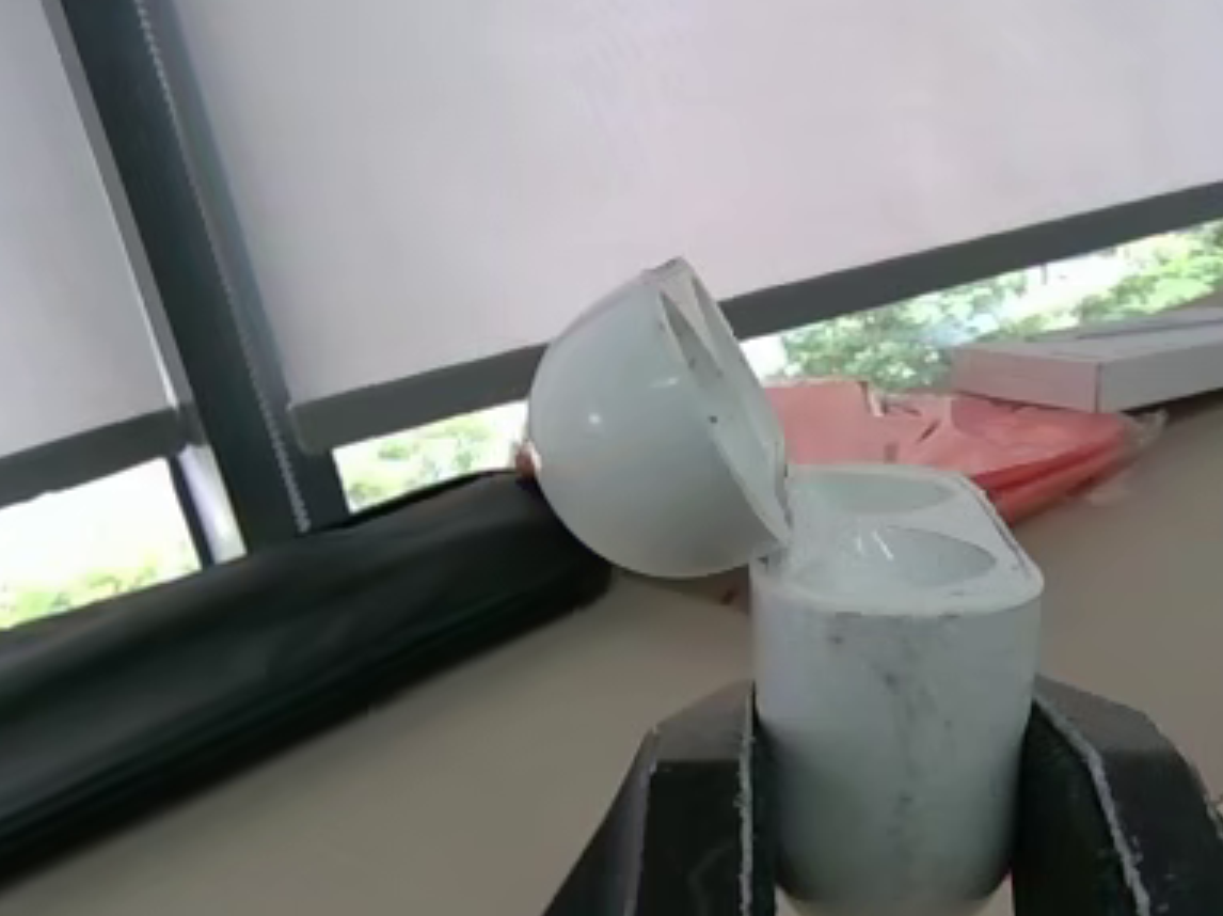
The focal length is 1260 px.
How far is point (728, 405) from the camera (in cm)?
8.4
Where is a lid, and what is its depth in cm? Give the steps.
Position in the image: (651, 421)
Edge pixels: (587, 314), (722, 569)
Apparent size = √((722 - 587)² + (569 - 314)²) = 289 px
True size ≈ 1.9 cm
Distance from the camera = focal length · true size / apparent size = 1260 · 1.9 / 289 = 8.3 cm
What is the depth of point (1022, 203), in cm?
86.9
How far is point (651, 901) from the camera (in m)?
0.069
